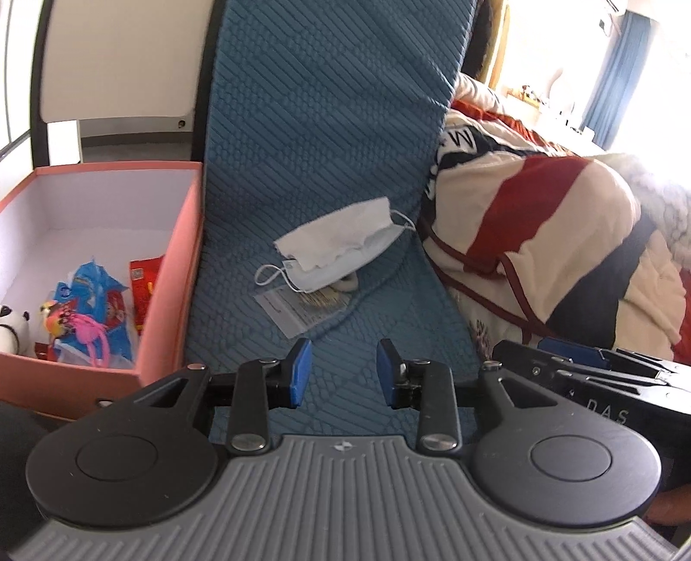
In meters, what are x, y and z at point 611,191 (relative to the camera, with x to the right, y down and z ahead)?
(0.334, -0.105, 0.296)

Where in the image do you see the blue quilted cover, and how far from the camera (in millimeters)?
(320,151), 443 millimeters

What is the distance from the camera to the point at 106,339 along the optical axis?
22.6 centimetres

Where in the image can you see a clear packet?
(302, 309)

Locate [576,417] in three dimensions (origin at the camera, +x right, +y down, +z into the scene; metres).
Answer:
(0.057, 0.035, 0.059)

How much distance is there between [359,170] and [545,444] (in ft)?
1.531

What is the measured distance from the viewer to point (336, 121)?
1.390 ft

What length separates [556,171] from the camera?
34.5 cm

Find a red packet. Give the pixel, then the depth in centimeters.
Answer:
(145, 281), 34.2 centimeters

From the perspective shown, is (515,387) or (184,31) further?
(184,31)

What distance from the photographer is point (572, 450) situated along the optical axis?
48 mm

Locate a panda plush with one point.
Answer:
(13, 330)

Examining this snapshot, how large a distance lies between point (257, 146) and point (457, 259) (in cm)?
33.3

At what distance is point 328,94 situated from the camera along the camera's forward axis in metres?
0.399

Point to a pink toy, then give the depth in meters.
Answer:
(87, 328), 0.218 meters

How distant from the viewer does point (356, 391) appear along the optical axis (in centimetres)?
31.9

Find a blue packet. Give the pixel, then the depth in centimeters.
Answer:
(93,294), 26.5 centimeters

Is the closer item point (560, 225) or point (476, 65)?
point (560, 225)

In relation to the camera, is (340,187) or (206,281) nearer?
(206,281)

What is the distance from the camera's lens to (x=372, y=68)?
0.388 m

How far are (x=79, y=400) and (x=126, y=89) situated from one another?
1.367 ft

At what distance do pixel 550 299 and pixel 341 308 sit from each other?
0.259 metres

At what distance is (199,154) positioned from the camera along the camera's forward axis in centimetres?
41.2
